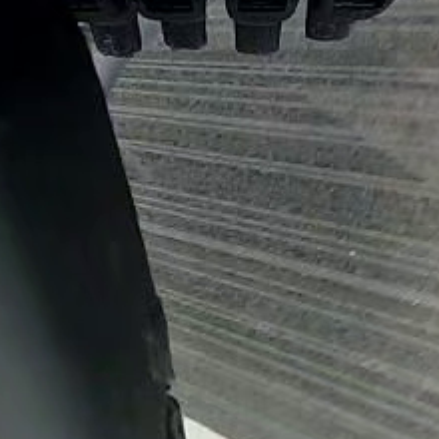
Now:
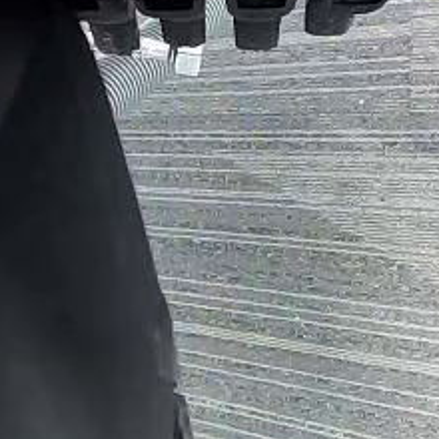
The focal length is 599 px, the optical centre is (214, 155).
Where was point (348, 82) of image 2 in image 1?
[430, 21]
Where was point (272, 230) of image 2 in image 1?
[337, 165]
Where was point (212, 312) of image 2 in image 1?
[271, 240]
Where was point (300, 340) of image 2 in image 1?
[352, 274]
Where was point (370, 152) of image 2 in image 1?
out of view
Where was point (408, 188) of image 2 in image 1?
out of view
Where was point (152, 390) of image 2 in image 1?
on the gripper
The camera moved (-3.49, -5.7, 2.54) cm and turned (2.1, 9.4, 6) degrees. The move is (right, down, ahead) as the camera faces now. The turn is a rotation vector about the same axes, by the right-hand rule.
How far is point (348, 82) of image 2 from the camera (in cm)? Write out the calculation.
Match in image 1: (430, 21)
Lens distortion: small
Without the rotation = (430, 21) rotated by (-2.1, -9.4, -6) degrees = (310, 33)
Parallax in y = 33 − 82 = -49 px
Pixels from centre = 33 − 155 = -122 px
Depth = (focal length × move down − pixels from centre × move ahead) ÷ parallax = (599 × (-5.7) − (-122) × 2.54) ÷ (-49) = (-3414.3 − (-309.88)) ÷ (-49) = -3104.42 ÷ (-49) = 63.4 cm
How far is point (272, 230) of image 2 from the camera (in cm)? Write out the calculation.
Match in image 1: (337, 165)
Lens distortion: small
Without the rotation = (337, 165) rotated by (-2.1, -9.4, -6) degrees = (239, 179)
Parallax in y = 179 − 230 = -51 px
Pixels from centre = 179 − 155 = 24 px
Depth = (focal length × move down − pixels from centre × move ahead) ÷ parallax = (599 × (-5.7) − 24 × 2.54) ÷ (-51) = (-3414.3 − 60.96) ÷ (-51) = -3475.26 ÷ (-51) = 68.1 cm
